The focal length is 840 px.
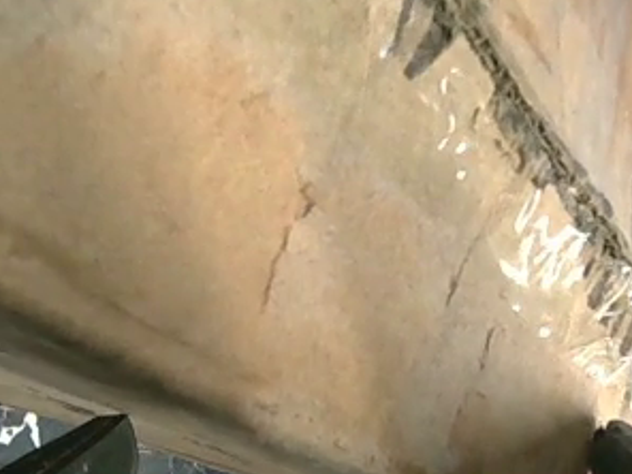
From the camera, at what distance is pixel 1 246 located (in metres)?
0.079

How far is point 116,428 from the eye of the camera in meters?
0.138

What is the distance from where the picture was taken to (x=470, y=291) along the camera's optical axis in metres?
0.116

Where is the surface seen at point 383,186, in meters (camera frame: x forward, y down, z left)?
(0.102, -0.006, -0.008)

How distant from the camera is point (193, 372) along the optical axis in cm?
9.2

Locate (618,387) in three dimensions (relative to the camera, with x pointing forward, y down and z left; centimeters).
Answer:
(14.3, 2.7, -5.4)

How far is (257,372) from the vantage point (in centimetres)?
9.6

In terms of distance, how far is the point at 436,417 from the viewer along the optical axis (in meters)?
0.115

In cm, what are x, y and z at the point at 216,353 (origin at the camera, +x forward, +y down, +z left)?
(9.3, 1.3, 1.1)

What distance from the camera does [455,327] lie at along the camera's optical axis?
4.52 inches

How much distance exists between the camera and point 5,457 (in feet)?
0.956

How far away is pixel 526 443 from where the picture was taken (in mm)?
128
